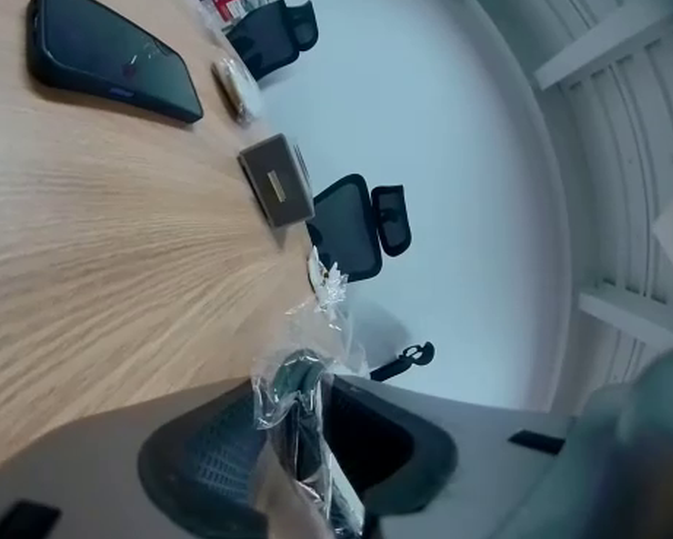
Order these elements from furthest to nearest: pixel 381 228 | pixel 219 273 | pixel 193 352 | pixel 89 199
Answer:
pixel 381 228
pixel 219 273
pixel 193 352
pixel 89 199

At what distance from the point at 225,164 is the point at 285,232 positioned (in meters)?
0.189

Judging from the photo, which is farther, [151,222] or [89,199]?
[151,222]

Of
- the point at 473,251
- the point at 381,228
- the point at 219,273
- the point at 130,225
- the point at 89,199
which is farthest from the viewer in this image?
the point at 473,251

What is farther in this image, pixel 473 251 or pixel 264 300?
pixel 473 251

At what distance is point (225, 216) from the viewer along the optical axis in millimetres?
177

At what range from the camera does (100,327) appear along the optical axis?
0.051 meters

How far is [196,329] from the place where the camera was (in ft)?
0.349

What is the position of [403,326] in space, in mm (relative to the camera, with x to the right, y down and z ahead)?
(496, 411, 1600)

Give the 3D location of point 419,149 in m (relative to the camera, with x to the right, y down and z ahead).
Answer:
(0.570, -0.778, 1.358)

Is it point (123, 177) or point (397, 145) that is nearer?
point (123, 177)

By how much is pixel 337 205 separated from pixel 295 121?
84.1 cm

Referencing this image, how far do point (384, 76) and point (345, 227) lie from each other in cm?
118.7

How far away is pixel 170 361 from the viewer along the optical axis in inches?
3.18

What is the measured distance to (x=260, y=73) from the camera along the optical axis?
3.395 feet

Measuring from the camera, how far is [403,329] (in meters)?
1.604

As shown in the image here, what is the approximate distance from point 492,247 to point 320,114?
1498 millimetres

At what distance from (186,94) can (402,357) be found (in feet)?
5.145

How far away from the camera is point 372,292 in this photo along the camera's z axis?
1.545 meters

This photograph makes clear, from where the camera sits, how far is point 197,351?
0.102 m

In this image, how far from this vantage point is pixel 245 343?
0.156 m

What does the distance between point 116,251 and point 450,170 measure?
1.711 metres

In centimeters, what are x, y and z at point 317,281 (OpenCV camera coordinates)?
(-4.2, 2.6, 49.2)
